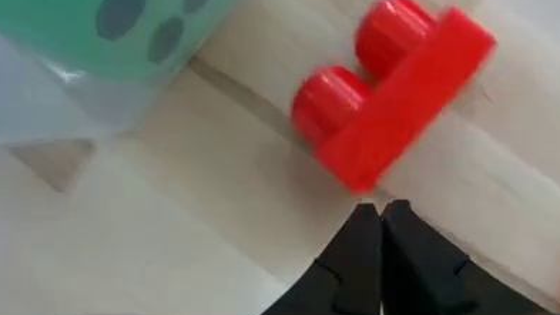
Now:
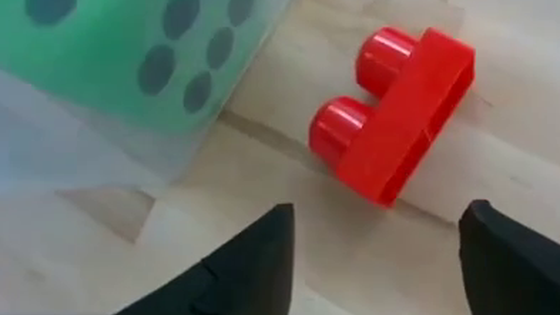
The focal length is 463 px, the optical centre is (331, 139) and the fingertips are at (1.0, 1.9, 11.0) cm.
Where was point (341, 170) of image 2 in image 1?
[324, 150]
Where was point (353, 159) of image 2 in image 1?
[340, 141]
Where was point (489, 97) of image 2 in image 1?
[489, 90]
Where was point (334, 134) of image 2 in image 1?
[324, 110]
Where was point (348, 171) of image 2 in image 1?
[331, 153]
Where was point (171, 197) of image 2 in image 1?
[116, 147]
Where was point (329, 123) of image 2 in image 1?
[320, 96]
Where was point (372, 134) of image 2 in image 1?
[366, 117]
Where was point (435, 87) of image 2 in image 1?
[445, 76]
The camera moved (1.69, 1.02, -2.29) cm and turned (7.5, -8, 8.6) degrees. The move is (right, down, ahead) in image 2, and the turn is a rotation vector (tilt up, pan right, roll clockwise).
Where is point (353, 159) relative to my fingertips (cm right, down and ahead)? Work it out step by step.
Match in image 1: (340, 141)
Lens distortion: small
With the camera's turn undone = (340, 141) rotated by (-7.5, 8, -8.6) degrees = (410, 196)
Disparity in x = 410 - 353 = 57 px
Pixels from centre = 410 - 331 = 79 px
Depth = (focal length · move right - pixels from centre · move ahead) / disparity = (463 · 1.69 - 79 · (-2.29)) / 57 = (782.47 - (-180.91)) / 57 = 963.38 / 57 = 16.9 cm
Right of the camera = (x - centre x) · depth / focal length = (353 - 331) · 16.9 / 463 = 0.8 cm
Down from the camera = (y - centre y) · depth / focal length = (159 - 139) · 16.9 / 463 = 0.7 cm
Offset = (right, down, depth) - fingertips = (0.8, 0.7, 16.9) - (1.0, 1.9, 11.0) = (-0.2, -1.2, 5.9) cm
Is that point where the fingertips would close? no
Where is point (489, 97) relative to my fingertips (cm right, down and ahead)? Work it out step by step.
Match in image 1: (489, 90)
Lens distortion: small
With the camera's turn undone = (489, 90) rotated by (-7.5, 8, -8.6) degrees = (558, 120)
Disparity in x = 558 - 489 = 69 px
Pixels from centre = 558 - 331 = 227 px
Depth = (focal length · move right - pixels from centre · move ahead) / disparity = (463 · 1.69 - 227 · (-2.29)) / 69 = (782.47 - (-519.83)) / 69 = 1302.3 / 69 = 18.9 cm
Right of the camera = (x - centre x) · depth / focal length = (489 - 331) · 18.9 / 463 = 6.4 cm
Down from the camera = (y - centre y) · depth / focal length = (97 - 139) · 18.9 / 463 = -1.7 cm
Offset = (right, down, depth) - fingertips = (6.4, -1.7, 18.9) - (1.0, 1.9, 11.0) = (5.4, -3.6, 7.9) cm
Is that point where the fingertips would close? no
